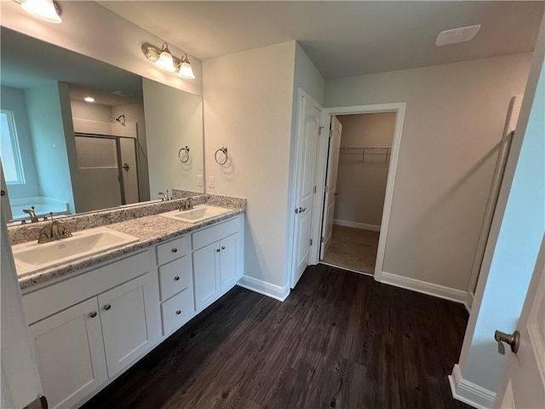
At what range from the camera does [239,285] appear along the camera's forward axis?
2.68 meters

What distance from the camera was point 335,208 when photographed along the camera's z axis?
5258mm

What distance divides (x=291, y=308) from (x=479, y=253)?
1.95m

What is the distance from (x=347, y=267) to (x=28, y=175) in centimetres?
325

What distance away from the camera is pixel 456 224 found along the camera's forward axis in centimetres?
244

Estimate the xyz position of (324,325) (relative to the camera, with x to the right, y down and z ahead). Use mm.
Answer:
(474, 1097, 2100)

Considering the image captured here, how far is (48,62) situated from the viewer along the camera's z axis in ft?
4.78

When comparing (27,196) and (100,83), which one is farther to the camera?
(100,83)

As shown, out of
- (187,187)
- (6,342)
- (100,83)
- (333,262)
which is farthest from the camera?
(333,262)

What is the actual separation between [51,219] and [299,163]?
6.40ft

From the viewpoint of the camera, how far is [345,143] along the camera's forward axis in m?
4.85

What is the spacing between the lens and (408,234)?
8.71 ft

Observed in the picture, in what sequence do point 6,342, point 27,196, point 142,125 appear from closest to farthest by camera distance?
point 6,342, point 27,196, point 142,125

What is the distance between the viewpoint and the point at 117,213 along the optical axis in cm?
187

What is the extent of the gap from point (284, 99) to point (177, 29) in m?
1.00

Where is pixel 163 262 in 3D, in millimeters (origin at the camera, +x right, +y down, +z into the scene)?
(-776, 411, 1659)

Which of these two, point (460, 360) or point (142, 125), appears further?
point (142, 125)

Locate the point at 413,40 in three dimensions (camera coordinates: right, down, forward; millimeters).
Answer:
(1126, -1310, 1855)

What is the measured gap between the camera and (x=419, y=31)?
1.73 metres

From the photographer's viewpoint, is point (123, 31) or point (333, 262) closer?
point (123, 31)

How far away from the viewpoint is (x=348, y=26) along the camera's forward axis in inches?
67.2

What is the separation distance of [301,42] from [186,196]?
1838 mm

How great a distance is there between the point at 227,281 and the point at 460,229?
2478 mm
